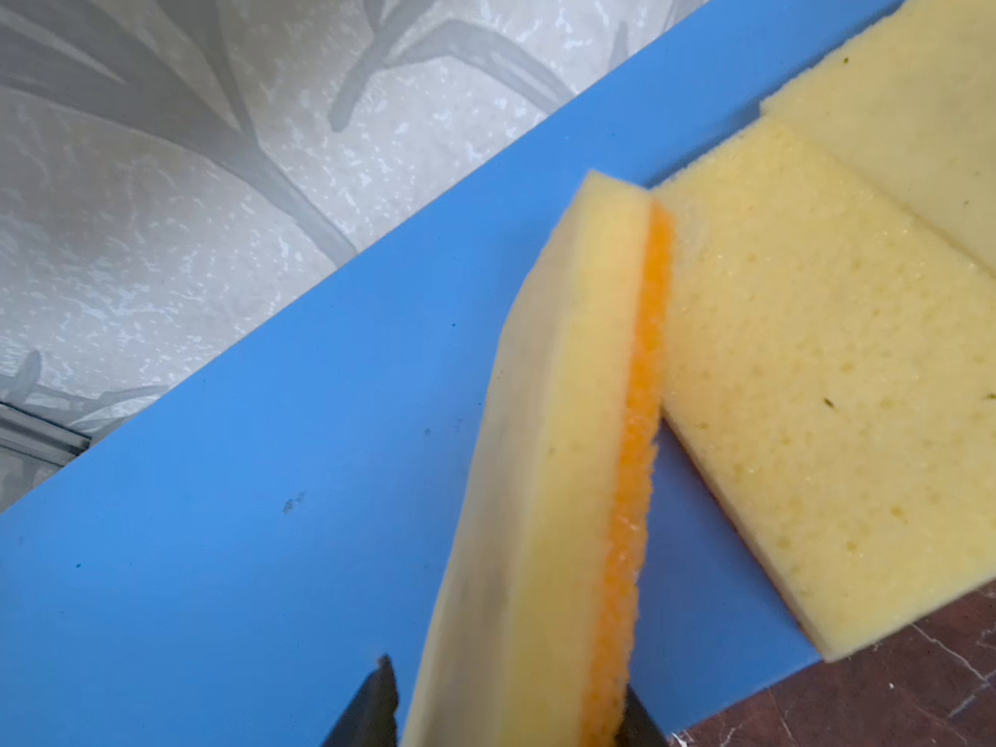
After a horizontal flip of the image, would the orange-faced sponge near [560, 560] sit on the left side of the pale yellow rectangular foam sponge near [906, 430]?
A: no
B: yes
A
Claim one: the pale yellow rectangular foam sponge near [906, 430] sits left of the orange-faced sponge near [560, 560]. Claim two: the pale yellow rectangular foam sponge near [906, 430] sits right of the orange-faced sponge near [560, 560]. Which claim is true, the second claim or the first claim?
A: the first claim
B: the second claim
B
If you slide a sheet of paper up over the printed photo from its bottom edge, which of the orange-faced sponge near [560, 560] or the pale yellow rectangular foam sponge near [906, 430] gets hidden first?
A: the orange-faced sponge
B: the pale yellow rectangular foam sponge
A
